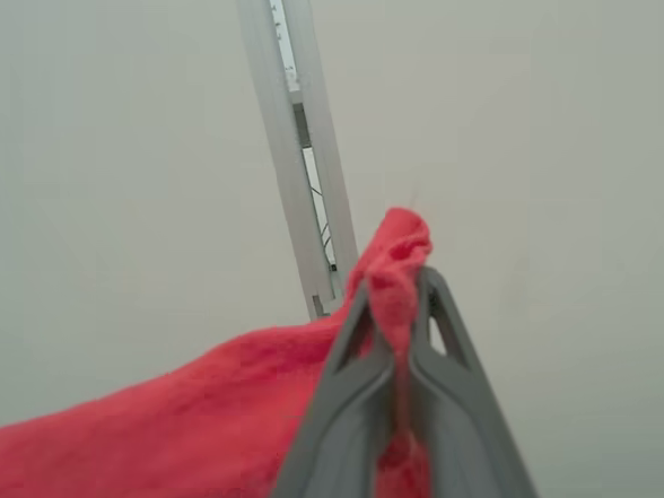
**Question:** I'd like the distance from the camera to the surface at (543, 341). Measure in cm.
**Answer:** 67.1 cm

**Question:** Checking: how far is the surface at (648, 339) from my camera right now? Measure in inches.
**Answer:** 25.3 in

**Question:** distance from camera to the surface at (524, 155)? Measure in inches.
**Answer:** 24.8 in

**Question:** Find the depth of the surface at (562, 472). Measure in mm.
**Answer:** 699 mm

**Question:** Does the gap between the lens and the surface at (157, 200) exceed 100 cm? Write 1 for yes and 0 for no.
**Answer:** 0

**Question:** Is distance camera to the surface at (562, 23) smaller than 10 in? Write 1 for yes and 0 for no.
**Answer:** 0

